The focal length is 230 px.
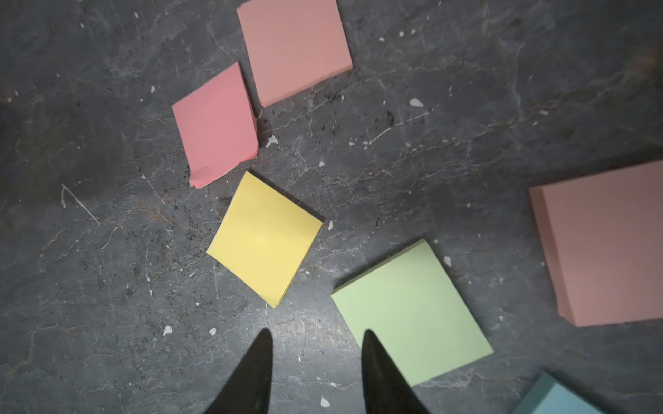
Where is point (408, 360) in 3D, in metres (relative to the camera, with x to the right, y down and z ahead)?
(0.063, 0.100, 0.163)

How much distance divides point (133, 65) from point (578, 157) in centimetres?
36.7

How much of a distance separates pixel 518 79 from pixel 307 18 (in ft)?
0.500

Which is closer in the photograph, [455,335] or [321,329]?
[455,335]

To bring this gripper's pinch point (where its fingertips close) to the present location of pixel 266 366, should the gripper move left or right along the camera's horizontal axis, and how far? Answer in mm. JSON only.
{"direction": "left", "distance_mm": 19}

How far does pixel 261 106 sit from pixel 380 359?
18.7 cm

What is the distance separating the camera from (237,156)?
0.634ft

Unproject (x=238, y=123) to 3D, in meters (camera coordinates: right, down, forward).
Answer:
(-0.068, -0.066, 0.194)

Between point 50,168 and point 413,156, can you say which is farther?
point 50,168

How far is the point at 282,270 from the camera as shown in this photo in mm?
192

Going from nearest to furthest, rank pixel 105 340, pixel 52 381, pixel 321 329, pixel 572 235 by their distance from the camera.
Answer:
pixel 572 235 → pixel 321 329 → pixel 105 340 → pixel 52 381

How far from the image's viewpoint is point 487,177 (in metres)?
0.156

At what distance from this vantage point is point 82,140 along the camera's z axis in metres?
0.248

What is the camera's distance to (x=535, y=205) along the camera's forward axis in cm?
14.8

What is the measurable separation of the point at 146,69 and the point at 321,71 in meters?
0.177

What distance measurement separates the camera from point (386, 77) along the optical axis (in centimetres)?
17.0

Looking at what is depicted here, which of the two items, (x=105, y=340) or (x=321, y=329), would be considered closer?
(x=321, y=329)

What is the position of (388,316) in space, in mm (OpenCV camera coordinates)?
(49, 72, 165)

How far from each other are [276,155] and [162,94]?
13.0 centimetres

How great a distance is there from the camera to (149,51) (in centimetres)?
22.3

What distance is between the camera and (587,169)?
0.143 metres

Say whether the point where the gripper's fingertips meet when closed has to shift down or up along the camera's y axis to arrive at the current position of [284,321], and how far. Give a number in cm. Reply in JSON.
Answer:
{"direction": "down", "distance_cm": 3.9}

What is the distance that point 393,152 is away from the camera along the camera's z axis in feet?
0.559

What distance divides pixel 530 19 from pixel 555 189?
0.102m

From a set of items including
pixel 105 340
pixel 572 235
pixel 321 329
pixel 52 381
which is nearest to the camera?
pixel 572 235

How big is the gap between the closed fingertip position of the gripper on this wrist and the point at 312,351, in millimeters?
113

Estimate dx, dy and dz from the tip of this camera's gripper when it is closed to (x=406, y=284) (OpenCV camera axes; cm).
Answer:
(6.0, -0.1, 6.5)
